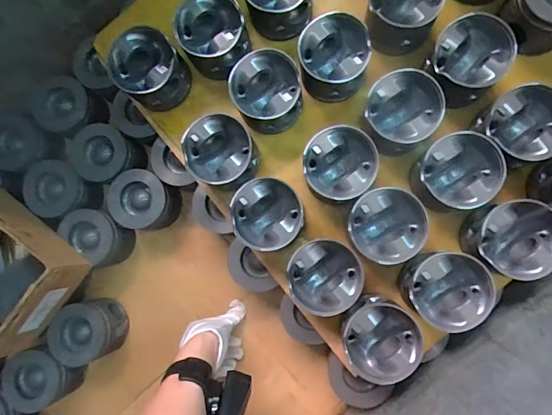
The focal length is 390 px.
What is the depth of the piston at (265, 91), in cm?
51.9
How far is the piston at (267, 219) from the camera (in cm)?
50.5
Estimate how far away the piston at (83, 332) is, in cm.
60.5
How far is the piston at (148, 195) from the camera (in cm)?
60.9
